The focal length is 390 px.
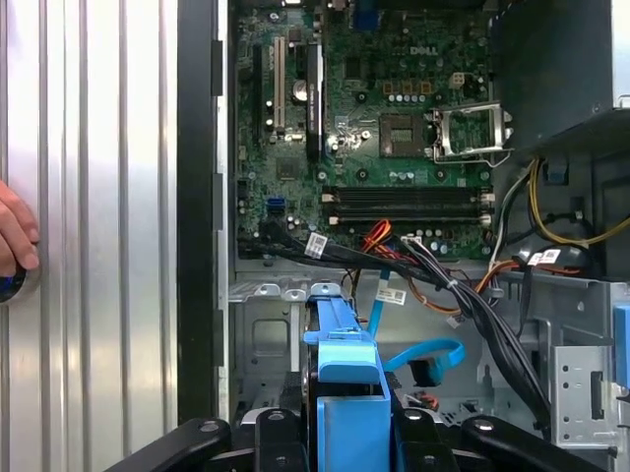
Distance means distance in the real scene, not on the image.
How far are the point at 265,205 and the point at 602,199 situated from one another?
33.0cm

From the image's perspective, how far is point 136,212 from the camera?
1.275ft

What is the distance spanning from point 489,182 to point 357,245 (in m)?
0.142

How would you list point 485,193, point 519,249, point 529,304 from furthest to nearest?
point 519,249, point 485,193, point 529,304

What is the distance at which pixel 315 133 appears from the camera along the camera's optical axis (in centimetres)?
30.5

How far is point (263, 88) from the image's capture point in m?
0.369

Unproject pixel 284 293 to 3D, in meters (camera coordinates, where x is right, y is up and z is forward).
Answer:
(-0.016, -0.031, 0.228)

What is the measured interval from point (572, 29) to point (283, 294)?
0.900ft

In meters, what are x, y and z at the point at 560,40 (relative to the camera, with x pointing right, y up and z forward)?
(0.183, 0.148, 0.285)

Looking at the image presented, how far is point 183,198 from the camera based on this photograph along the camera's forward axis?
213 millimetres

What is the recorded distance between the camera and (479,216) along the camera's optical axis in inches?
14.26

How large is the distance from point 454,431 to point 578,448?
178 mm

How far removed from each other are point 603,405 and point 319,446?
0.211m

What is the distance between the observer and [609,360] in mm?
228

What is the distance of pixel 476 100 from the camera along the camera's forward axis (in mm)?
374

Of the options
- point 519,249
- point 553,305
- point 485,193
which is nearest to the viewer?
point 553,305

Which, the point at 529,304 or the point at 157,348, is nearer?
the point at 529,304

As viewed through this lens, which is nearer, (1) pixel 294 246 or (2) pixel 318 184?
(1) pixel 294 246

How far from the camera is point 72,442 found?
15.10 inches

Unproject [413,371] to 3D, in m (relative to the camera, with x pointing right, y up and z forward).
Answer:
(0.054, -0.069, 0.206)

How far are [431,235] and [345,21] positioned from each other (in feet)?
0.733

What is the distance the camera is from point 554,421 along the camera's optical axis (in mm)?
230

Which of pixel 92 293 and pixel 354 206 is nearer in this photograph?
pixel 354 206
